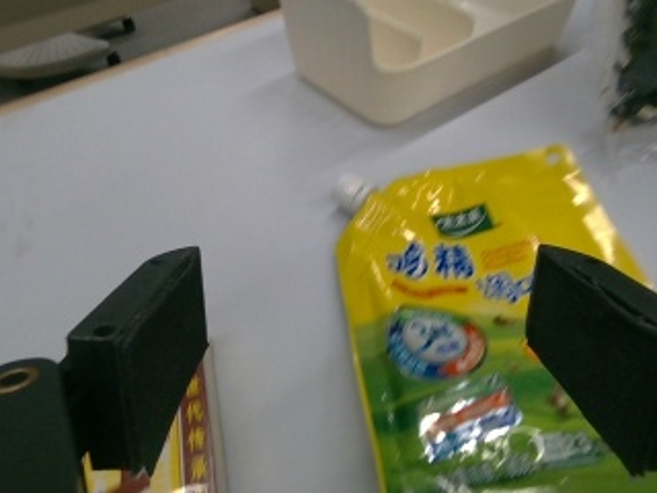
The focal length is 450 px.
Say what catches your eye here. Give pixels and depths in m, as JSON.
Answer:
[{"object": "yellow spout pouch", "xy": [456, 309], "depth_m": 0.205}]

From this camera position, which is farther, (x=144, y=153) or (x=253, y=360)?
(x=144, y=153)

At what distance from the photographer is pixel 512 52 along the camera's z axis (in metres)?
0.350

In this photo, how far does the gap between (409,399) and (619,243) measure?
148mm

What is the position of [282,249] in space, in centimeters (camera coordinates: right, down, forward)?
(-2.7, 0.2, 25.6)

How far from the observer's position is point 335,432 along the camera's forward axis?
0.611 ft

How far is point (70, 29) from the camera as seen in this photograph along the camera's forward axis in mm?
1209

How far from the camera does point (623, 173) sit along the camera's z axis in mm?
283

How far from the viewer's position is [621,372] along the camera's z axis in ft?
0.240

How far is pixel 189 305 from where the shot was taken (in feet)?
0.291

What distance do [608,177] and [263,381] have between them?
0.796ft

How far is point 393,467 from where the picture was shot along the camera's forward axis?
0.156 meters

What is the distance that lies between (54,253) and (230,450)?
6.60 inches

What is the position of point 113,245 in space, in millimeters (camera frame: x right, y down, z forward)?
(-129, -1, 264)

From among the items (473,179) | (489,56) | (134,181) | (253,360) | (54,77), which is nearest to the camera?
(253,360)

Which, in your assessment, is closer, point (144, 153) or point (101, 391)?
point (101, 391)

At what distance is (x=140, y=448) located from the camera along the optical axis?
0.224 feet

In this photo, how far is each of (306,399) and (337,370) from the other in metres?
0.019
